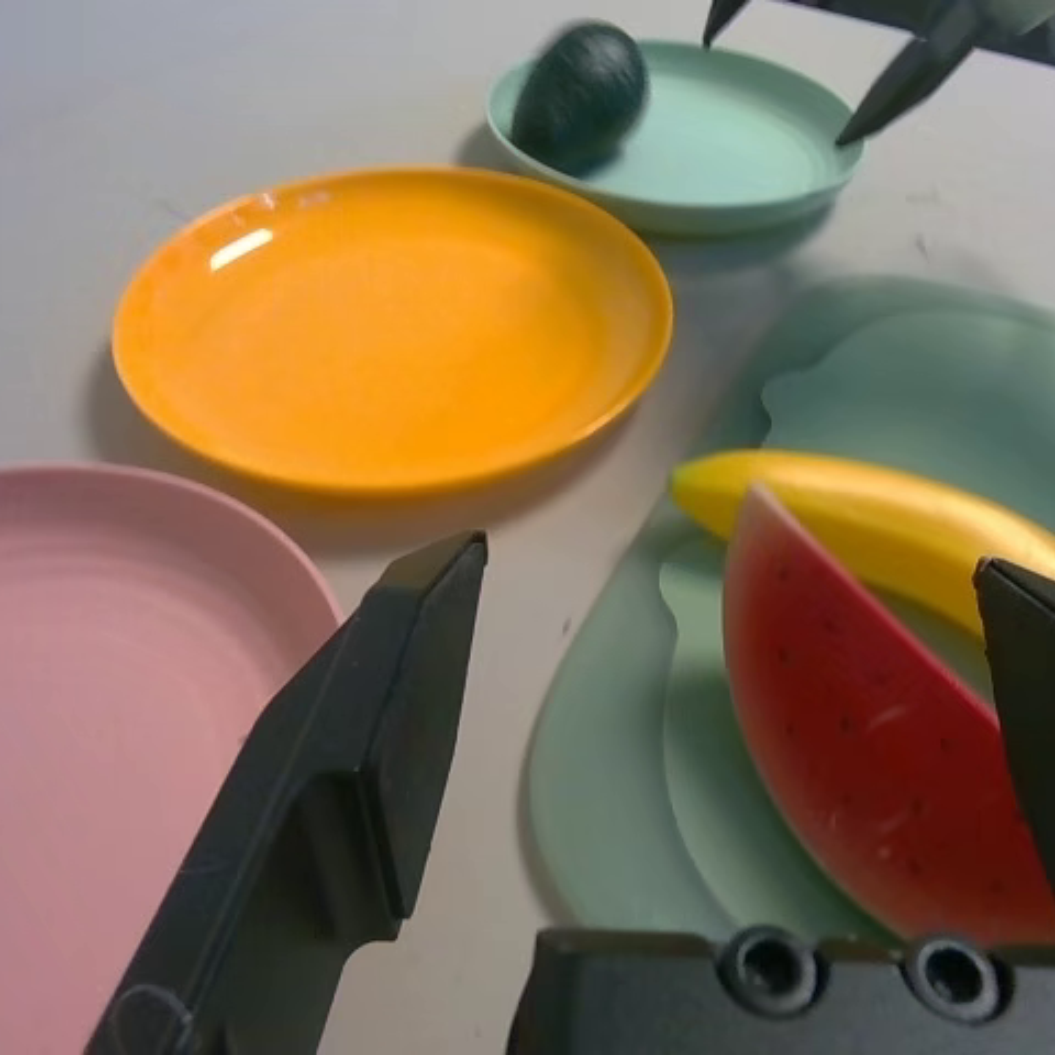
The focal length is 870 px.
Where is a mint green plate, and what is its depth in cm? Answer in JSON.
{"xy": [724, 139], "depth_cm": 45.9}
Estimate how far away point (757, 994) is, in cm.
5.8
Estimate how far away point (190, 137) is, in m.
0.42
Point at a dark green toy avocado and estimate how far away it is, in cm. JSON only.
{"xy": [579, 95], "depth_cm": 40.7}
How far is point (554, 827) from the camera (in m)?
0.20
